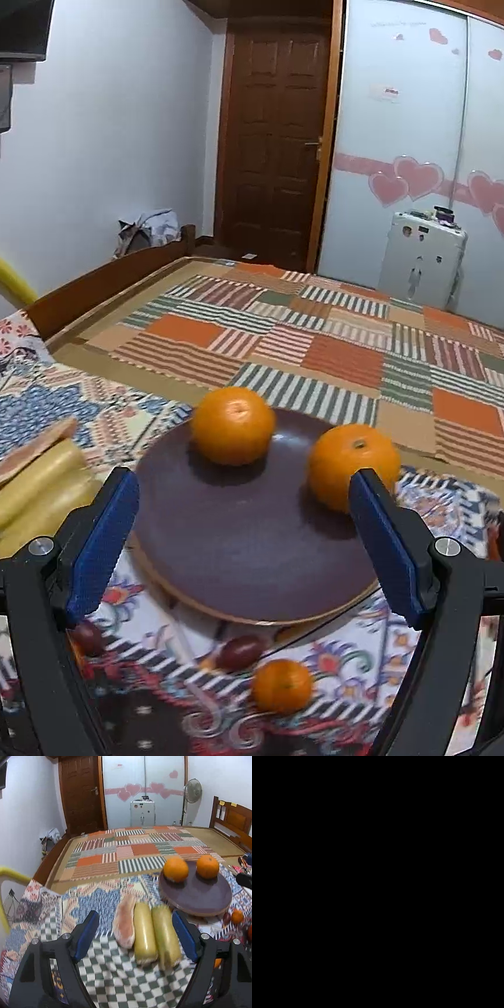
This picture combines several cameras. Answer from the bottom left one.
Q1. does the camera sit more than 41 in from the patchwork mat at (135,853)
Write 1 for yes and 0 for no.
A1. 0

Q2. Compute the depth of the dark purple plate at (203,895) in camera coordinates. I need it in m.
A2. I'd estimate 0.235 m.

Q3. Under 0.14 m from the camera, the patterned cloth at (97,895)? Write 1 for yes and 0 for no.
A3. 0

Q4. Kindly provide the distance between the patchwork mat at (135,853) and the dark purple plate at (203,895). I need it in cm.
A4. ~60.4 cm

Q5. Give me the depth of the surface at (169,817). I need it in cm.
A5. I'd estimate 189.4 cm.

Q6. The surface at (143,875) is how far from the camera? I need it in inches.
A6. Looks like 12.9 in.

